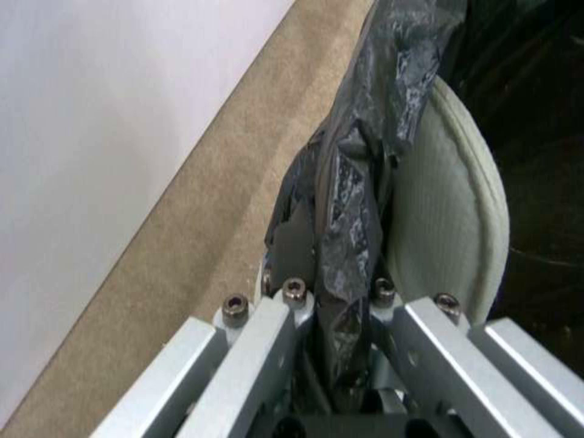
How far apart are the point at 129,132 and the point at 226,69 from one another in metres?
0.239

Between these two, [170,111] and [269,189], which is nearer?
[170,111]

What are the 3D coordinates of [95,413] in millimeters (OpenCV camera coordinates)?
(-276, 208, 418)

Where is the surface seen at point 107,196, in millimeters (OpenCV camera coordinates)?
(-245, -22, 396)

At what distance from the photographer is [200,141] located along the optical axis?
2.036ft

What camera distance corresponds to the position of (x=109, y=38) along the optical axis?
0.293m

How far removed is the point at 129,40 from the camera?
318 millimetres

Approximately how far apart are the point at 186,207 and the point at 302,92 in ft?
1.180

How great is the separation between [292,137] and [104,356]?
0.473m

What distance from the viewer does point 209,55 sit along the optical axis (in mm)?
484

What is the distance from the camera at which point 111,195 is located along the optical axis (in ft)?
1.314

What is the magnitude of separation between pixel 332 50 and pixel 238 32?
36.1 cm

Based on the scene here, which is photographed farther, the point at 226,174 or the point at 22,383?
the point at 226,174

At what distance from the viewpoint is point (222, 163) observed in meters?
0.615

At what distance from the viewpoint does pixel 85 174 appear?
0.343m

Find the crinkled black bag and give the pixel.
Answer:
(353, 201)

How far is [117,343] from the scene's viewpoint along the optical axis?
0.456m

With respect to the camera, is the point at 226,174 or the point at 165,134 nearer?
the point at 165,134
